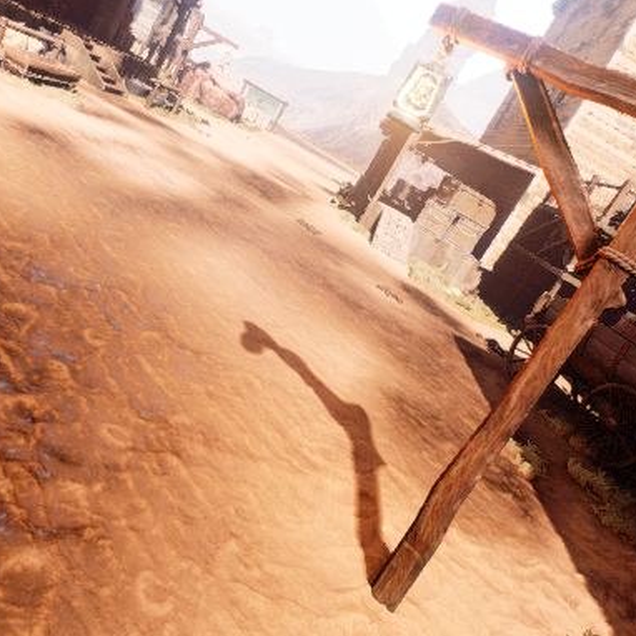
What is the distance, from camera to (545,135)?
277 cm

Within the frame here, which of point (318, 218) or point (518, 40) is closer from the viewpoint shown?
point (518, 40)

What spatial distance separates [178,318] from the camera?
16.0 ft

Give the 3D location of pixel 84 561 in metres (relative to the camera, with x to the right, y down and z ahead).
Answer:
(-1.02, 1.04, 2.50)

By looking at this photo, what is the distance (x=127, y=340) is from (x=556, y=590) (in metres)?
3.73

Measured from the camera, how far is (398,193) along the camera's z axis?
2775 cm

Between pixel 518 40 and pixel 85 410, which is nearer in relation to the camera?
pixel 518 40

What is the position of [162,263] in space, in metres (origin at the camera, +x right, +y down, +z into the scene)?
(-1.68, -0.62, 5.75)

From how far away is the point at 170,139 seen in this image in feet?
42.0

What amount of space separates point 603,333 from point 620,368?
0.61 m

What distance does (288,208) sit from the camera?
1291cm

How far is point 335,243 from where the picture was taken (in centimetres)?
1203

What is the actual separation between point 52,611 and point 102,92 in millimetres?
14362

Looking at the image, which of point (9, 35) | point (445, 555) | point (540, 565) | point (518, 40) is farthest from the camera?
point (9, 35)

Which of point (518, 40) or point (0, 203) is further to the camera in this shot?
point (0, 203)

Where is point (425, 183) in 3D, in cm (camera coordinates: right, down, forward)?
(1170, -1480, 5618)

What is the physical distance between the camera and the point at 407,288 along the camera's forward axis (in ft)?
38.6

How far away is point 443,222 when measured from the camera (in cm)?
1592

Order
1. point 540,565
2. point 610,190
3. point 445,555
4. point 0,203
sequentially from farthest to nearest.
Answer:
point 610,190, point 0,203, point 540,565, point 445,555

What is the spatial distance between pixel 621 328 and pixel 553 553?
463 centimetres

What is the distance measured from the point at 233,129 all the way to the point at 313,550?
76.9ft

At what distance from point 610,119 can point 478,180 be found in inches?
260

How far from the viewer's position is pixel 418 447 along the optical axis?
5216 millimetres
